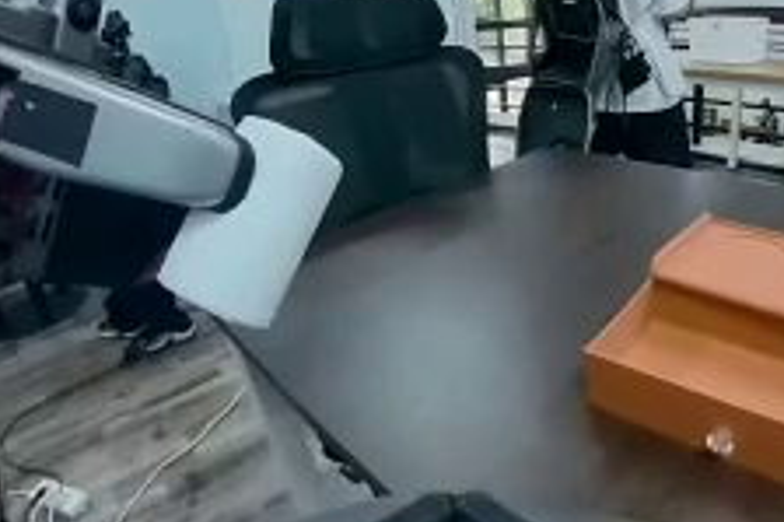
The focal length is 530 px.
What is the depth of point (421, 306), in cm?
64.6
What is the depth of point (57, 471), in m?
1.46
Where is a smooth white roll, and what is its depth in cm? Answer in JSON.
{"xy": [253, 225], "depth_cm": 15.7}
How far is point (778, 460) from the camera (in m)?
0.33
